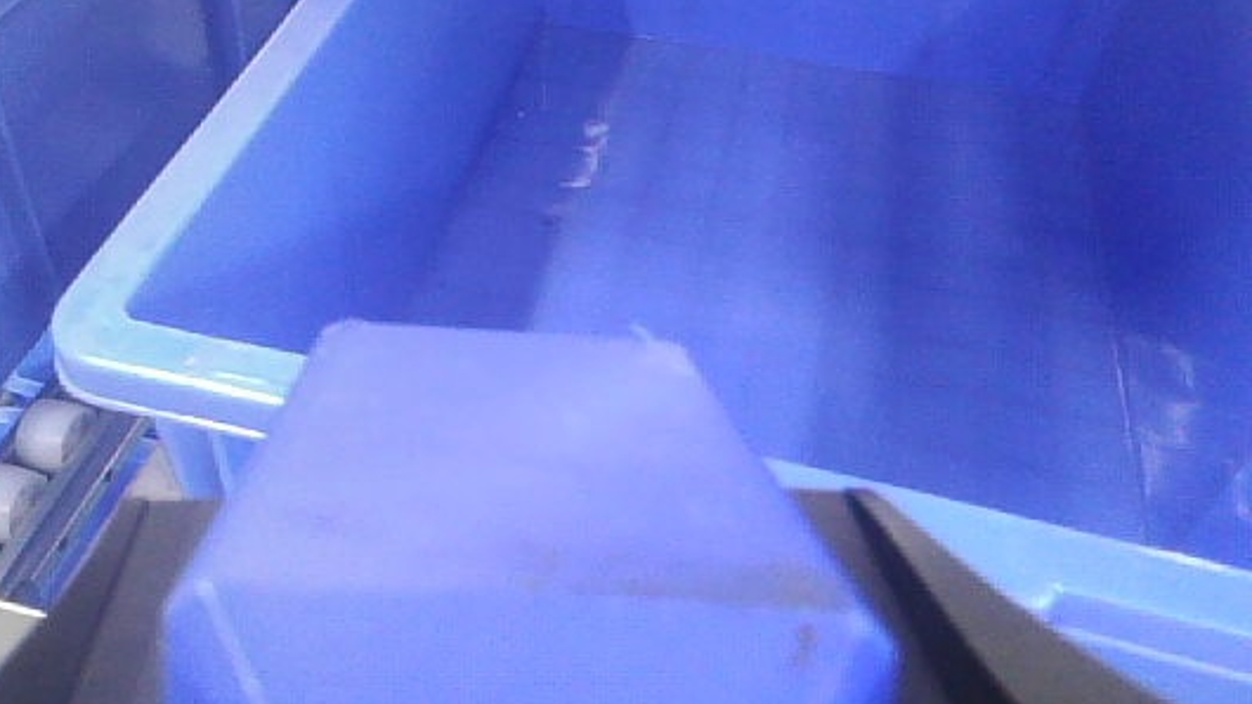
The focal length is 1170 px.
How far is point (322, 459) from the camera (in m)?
0.084
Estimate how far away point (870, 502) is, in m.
0.108
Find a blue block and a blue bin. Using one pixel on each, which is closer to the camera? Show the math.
Blue block: pixel (504, 605), depth ≈ 6.8 cm
Blue bin: pixel (823, 69), depth ≈ 67.5 cm
Comparison: 6.8 < 67.5
Closer to the camera: blue block
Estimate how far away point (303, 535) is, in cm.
7.4
